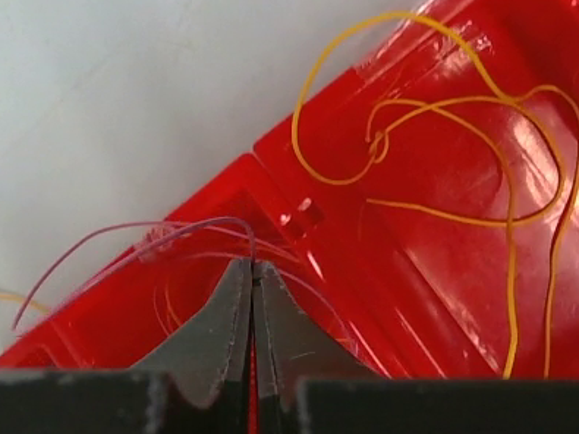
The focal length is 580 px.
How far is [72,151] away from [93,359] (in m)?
0.13

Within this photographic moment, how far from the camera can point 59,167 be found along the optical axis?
0.33 meters

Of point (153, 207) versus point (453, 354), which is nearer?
point (453, 354)

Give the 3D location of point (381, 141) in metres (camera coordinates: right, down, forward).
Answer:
(0.043, -0.036, 0.274)

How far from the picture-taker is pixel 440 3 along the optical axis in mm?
190

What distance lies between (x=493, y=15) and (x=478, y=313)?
5.41 inches

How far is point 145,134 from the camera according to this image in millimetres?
312

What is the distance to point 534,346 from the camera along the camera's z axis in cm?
26.8

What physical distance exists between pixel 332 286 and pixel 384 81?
0.253 ft

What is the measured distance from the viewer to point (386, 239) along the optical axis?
27.9 centimetres

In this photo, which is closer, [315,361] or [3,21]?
[315,361]

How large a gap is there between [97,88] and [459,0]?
20.7 cm

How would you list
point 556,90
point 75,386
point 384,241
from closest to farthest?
1. point 75,386
2. point 556,90
3. point 384,241

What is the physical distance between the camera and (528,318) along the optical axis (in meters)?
0.27

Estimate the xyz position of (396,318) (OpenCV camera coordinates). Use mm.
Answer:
(38, 37, 209)

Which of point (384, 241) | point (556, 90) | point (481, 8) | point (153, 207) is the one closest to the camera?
point (481, 8)

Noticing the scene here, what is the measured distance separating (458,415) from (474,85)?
0.826ft

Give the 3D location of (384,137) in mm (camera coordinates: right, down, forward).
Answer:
(44, -38, 272)

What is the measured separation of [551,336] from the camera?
265 millimetres

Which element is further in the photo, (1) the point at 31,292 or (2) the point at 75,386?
(1) the point at 31,292

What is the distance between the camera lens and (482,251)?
27.0 cm

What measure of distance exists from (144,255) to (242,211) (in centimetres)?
4.4

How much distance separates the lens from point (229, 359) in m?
0.08
